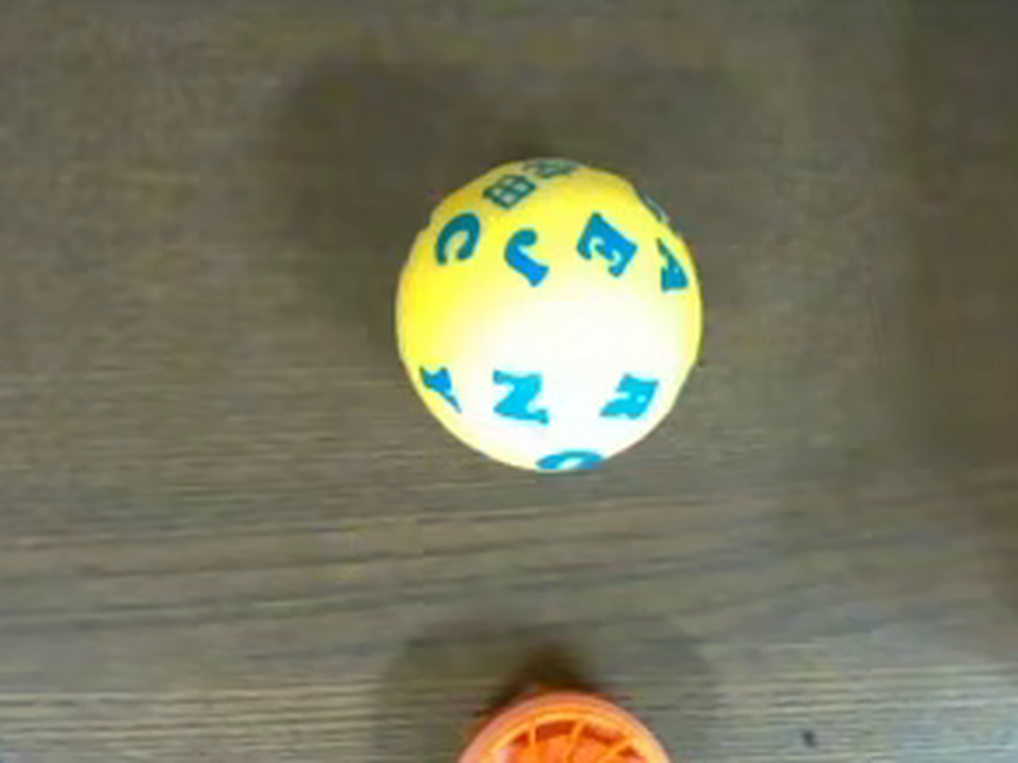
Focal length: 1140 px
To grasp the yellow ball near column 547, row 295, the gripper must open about 6.3 cm.
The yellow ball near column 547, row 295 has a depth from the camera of 22.0 cm.
